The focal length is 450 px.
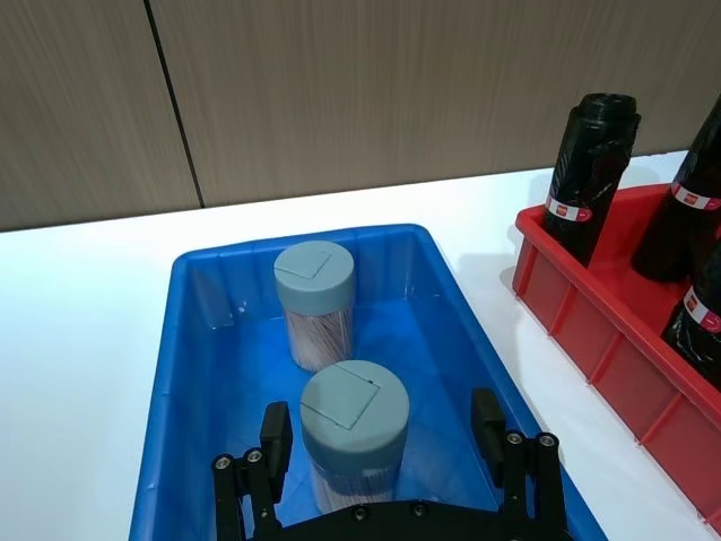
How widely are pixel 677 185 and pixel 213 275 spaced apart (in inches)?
13.48

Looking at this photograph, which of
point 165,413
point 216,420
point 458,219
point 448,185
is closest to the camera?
point 165,413

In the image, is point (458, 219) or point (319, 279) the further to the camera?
point (458, 219)

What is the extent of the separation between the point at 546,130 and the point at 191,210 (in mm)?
416

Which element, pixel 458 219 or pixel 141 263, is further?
pixel 458 219

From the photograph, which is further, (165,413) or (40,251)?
(40,251)

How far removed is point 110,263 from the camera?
0.408 meters

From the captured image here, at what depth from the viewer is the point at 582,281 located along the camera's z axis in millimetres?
282

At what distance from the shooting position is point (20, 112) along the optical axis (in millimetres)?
382

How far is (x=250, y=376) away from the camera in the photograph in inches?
11.94

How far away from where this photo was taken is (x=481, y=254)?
1.376ft

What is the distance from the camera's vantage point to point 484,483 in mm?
248

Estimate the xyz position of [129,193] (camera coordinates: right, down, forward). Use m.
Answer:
(-0.236, -0.079, 0.452)

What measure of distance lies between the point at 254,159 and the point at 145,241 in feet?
0.445

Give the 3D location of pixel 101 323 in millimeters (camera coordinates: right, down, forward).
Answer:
(-205, 42, 351)

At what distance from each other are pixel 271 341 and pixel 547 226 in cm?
21.6

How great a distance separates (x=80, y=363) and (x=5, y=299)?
116 millimetres

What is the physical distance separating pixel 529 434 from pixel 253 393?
6.86 inches

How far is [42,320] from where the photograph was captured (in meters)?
0.353

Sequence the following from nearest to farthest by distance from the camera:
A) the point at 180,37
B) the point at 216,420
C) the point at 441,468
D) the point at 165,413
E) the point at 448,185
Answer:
the point at 165,413, the point at 441,468, the point at 216,420, the point at 180,37, the point at 448,185

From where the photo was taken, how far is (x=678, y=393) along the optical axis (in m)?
0.232

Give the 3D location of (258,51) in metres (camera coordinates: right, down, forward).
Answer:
(-0.092, -0.198, 0.397)

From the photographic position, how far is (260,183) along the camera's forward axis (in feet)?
1.573
